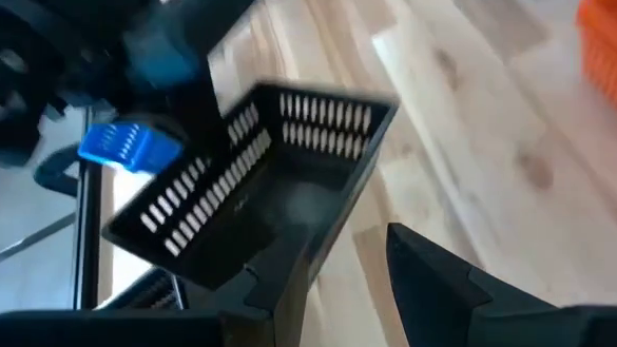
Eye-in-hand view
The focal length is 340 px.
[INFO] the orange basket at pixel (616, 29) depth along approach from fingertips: 13.6 centimeters
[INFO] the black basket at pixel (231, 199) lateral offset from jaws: left: 6.5 centimeters
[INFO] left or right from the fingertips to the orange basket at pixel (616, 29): right
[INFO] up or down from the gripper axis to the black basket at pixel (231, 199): down
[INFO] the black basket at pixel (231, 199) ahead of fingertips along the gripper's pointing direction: 9.7 centimeters
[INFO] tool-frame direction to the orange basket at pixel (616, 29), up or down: up
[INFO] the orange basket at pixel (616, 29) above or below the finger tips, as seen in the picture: above
